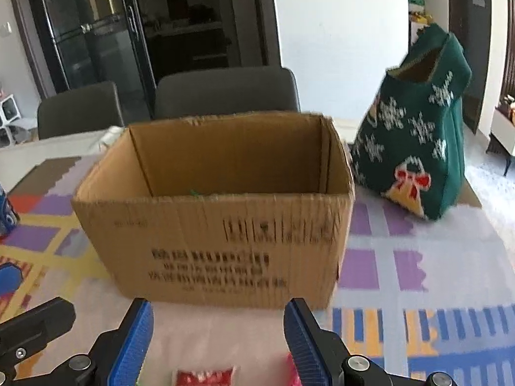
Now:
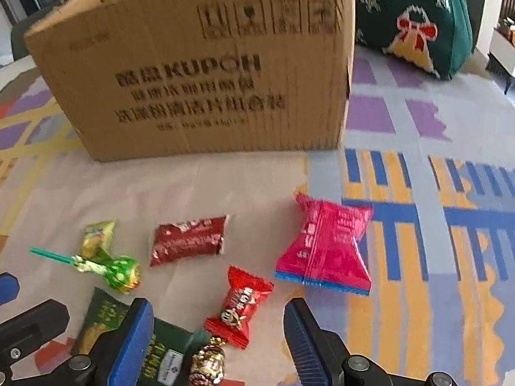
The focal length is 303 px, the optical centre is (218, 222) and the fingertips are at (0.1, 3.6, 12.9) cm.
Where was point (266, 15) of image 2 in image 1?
[277, 230]
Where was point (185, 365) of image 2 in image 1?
out of view
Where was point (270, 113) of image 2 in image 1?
[273, 289]
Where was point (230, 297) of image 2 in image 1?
out of view
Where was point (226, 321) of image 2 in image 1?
out of view
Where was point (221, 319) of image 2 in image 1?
out of view
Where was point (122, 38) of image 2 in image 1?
[158, 228]
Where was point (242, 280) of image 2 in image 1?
out of view
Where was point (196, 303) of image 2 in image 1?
out of view
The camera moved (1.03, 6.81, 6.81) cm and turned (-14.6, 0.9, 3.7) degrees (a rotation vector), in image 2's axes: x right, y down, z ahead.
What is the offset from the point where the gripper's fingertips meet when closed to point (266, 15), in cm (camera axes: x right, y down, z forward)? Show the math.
Match in image 1: (277, 230)
Lens distortion: too large to triangulate
Estimated depth ~ 14.4 cm
Right of the camera ~ 2.8 cm
Down from the camera ~ -12.0 cm
From the fingertips = (right, down, depth) - fingertips = (2.8, -12.0, 14.4) - (0.1, 3.6, 12.9) = (2.7, -15.6, 1.5) cm
Between the fingers? no
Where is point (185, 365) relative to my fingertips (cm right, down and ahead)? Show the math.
Match in image 1: out of view, so can't triangulate
Estimated depth ~ 15.5 cm
Right of the camera ~ -1.8 cm
Down from the camera ~ 8.0 cm
From the fingertips = (right, down, depth) - fingertips = (-1.8, 8.0, 15.5) - (0.1, 3.6, 12.9) = (-1.9, 4.4, 2.6) cm
Between the fingers? no
